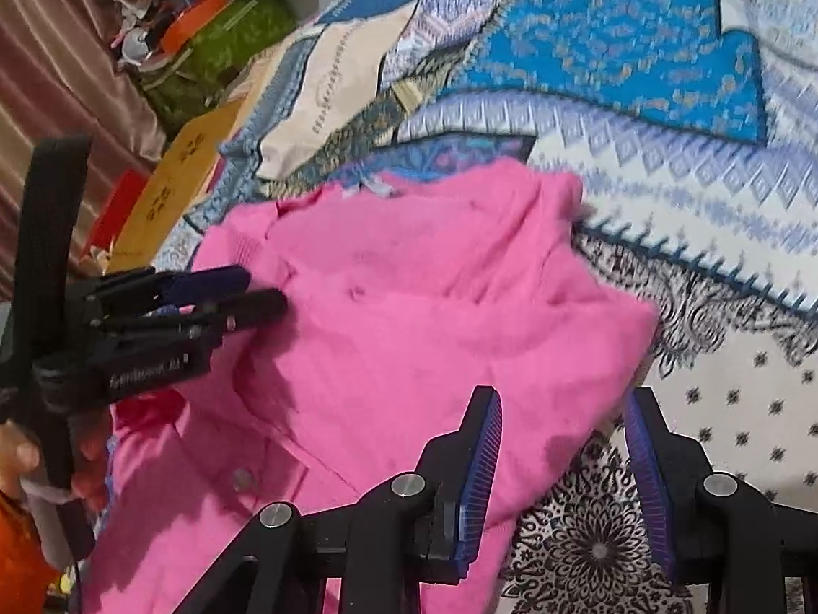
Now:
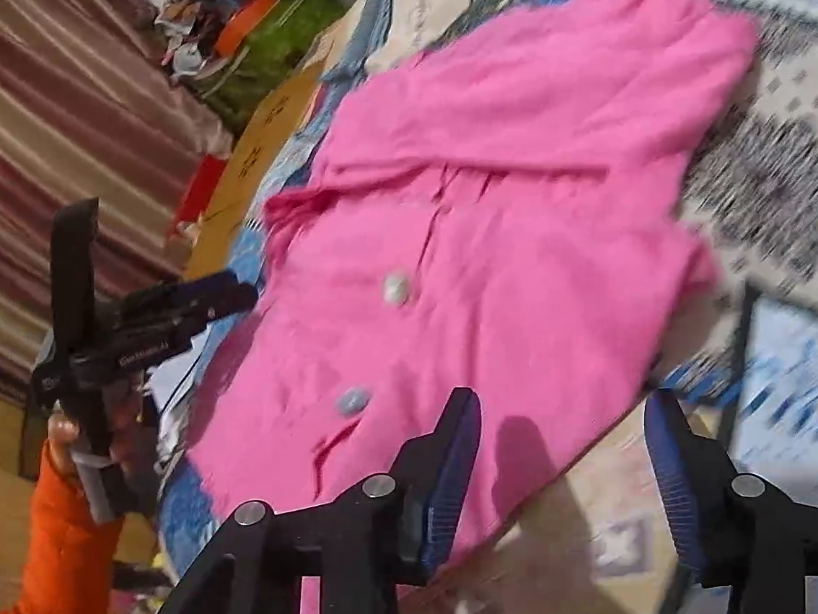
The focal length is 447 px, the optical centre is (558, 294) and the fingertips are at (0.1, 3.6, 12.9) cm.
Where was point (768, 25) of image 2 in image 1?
[681, 295]
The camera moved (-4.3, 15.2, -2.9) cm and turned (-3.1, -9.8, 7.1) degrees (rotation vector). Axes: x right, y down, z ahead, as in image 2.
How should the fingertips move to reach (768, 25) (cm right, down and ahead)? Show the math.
Match in image 1: (681, 295)
Lens distortion: too large to triangulate
Depth by eye ≈ 22.3 cm
Right of the camera ≈ 13.4 cm
Down from the camera ≈ -17.1 cm
Offset = (right, down, depth) - fingertips = (13.4, -17.1, 22.3) - (0.1, 3.6, 12.9) = (13.3, -20.7, 9.4) cm
If I closed now, would that point be between the fingertips? no
